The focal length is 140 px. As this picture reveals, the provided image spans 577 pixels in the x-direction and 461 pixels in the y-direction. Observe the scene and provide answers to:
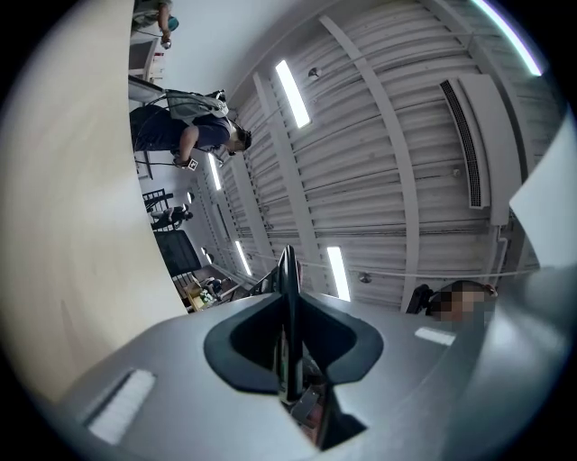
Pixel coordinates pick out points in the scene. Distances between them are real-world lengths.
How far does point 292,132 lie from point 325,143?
0.763m

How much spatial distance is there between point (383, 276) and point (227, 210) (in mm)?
4987

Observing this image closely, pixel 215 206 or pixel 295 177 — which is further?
pixel 215 206

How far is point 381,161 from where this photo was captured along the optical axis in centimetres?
156.6

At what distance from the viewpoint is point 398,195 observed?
1.560 metres

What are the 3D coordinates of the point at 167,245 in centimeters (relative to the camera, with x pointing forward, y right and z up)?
(98.6, -108.9, -16.0)

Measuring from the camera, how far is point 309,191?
254.7 cm

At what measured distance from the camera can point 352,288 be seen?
100.80 inches

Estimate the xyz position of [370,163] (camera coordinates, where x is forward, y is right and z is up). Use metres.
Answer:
(1.682, 1.199, 0.939)

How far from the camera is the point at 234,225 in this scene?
4.849m

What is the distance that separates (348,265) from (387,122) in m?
2.406

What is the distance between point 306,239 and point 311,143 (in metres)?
1.836

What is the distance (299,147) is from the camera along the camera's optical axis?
7.715 feet

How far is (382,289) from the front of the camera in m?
2.104

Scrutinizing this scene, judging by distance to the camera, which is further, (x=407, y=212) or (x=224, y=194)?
(x=224, y=194)

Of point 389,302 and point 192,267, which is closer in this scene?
point 192,267

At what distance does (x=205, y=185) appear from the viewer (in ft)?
16.745

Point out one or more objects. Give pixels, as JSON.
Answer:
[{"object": "calculator", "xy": [288, 307]}]
